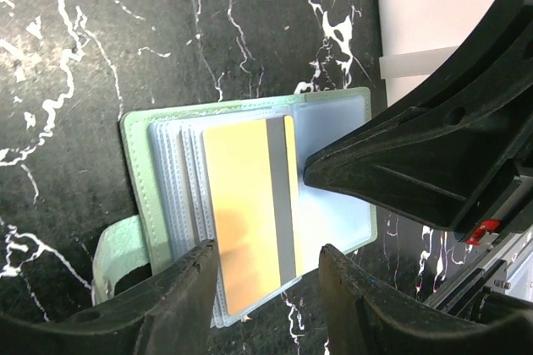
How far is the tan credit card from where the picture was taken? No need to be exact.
167 millimeters

